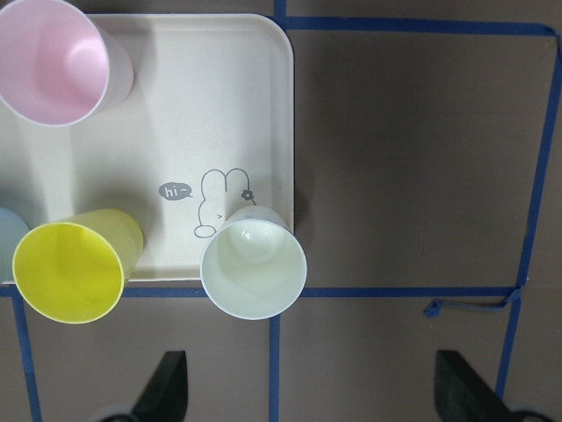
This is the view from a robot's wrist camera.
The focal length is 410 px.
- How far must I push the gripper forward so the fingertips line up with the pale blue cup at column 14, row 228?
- Close to 7.2in.
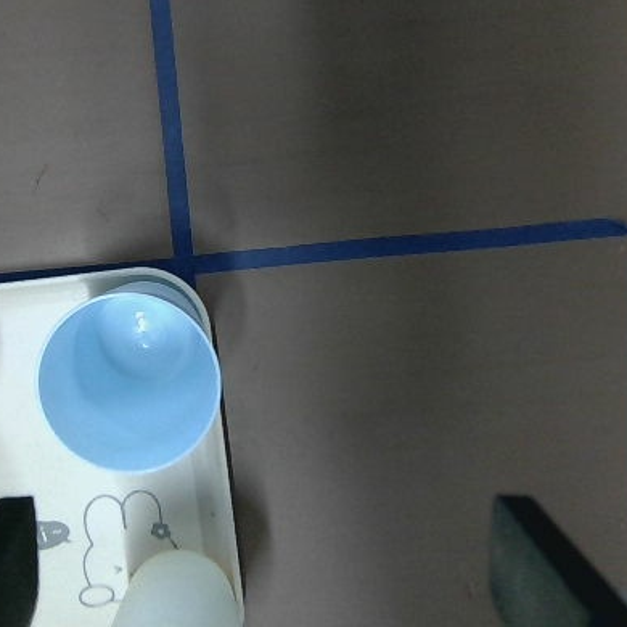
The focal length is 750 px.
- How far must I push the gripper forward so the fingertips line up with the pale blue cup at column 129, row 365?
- Close to 9.0in.
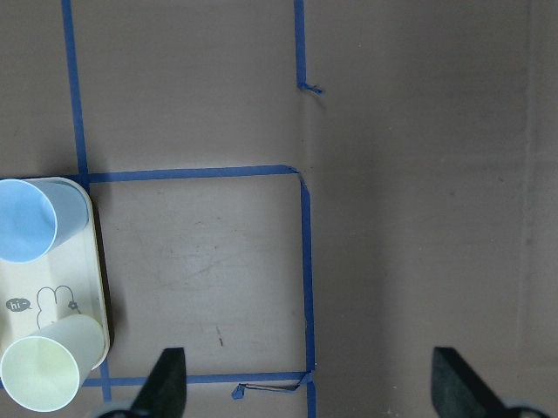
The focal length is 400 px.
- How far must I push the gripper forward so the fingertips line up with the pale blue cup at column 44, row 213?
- Close to 11.3in.
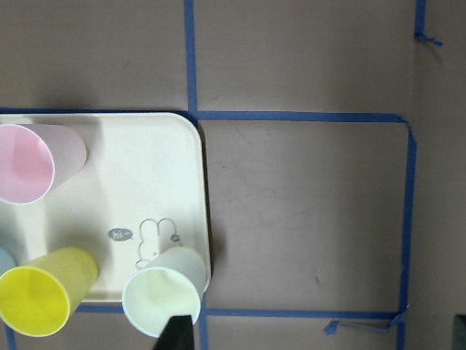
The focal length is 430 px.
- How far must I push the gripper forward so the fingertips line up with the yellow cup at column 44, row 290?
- Close to 11.9in.
